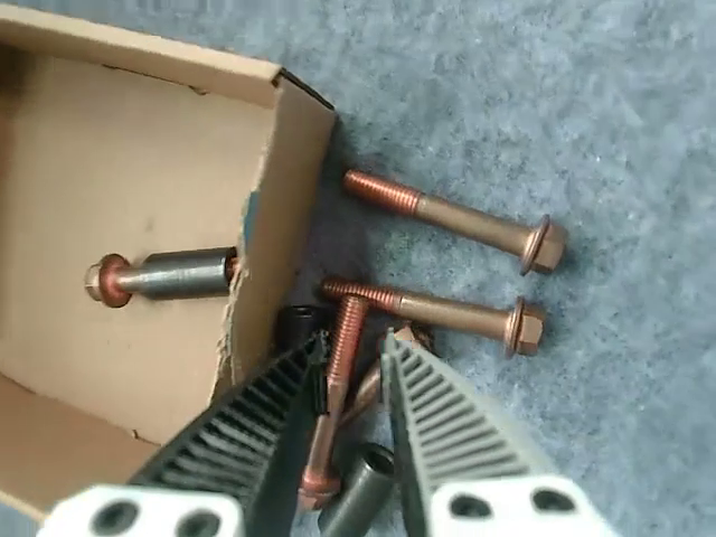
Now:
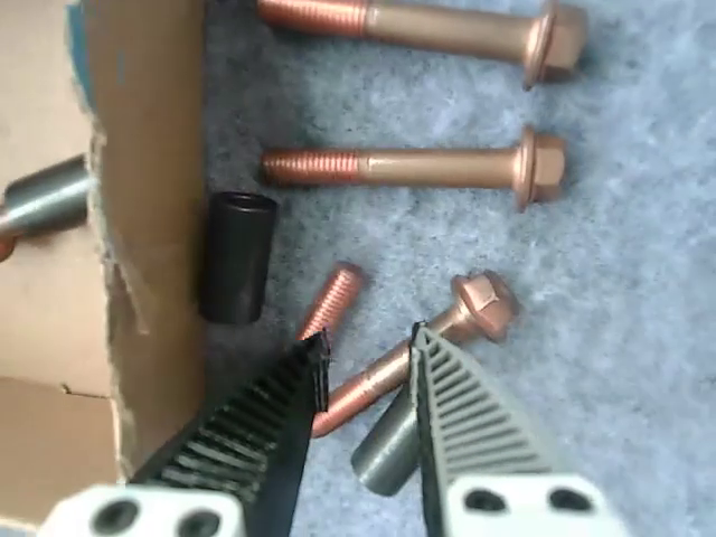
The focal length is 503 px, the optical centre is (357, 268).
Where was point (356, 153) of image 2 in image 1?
[392, 291]
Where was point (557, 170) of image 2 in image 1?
[536, 333]
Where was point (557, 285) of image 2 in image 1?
[531, 423]
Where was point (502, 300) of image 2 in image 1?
hidden
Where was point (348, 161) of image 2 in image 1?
[386, 296]
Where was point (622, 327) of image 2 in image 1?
[581, 467]
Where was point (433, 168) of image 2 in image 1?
[447, 315]
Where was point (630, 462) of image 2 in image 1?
out of view
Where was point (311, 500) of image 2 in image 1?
out of view
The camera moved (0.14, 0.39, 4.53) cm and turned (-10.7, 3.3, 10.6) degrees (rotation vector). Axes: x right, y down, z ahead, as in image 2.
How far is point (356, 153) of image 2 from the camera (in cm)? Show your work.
Same point in image 1: (392, 291)
Lens distortion: small
With the camera's turn undone = (392, 291) rotated by (10.7, -3.3, -10.6) degrees = (358, 193)
Shift in y = 193 - 153 = 40 px
Pixels from centre = 193 - 268 = -75 px
Depth = (focal length * move down - pixels from centre * move ahead) / shift = (503 * 0.39 - (-75) * 4.53) / 40 = (196.17 - (-339.75)) / 40 = 535.92 / 40 = 13.4 cm
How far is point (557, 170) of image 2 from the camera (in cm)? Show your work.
Same point in image 1: (536, 333)
Lens distortion: small
With the camera's turn undone = (536, 333) rotated by (10.7, -3.3, -10.6) degrees = (504, 208)
Shift in x = 504 - 557 = -53 px
Pixels from centre = 504 - 357 = 147 px
Depth = (focal length * move right - pixels from centre * move ahead) / shift = (503 * 0.14 - 147 * 4.53) / (-53) = (70.42 - 665.91) / (-53) = -595.49 / (-53) = 11.2 cm
